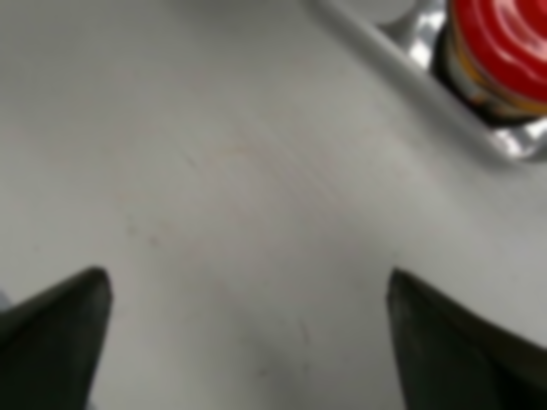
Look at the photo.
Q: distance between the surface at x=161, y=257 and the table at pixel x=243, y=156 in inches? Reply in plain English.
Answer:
About 3.1 inches, straight-line.
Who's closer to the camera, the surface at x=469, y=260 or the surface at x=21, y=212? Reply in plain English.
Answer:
The surface at x=469, y=260 is in front.
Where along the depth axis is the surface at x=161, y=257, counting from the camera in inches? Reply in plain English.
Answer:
Looks like 12.8 inches.
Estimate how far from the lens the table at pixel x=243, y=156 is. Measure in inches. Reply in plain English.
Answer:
I'd estimate 12.1 inches.
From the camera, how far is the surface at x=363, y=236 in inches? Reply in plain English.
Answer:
Estimated at 11.6 inches.
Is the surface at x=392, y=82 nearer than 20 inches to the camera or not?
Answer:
Yes
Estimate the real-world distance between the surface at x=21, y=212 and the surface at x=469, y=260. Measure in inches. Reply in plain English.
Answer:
Around 10.6 inches.
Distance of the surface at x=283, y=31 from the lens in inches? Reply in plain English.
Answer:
11.6 inches.
